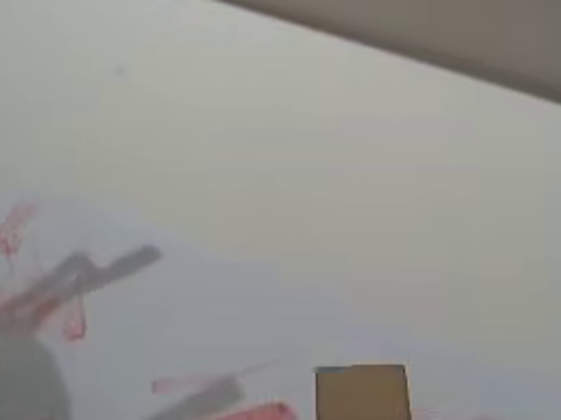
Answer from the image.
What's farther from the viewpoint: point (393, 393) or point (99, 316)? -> point (99, 316)
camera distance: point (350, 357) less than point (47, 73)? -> yes
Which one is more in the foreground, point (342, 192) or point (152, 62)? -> point (342, 192)
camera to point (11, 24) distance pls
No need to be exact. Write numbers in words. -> five hundred twenty-two millimetres
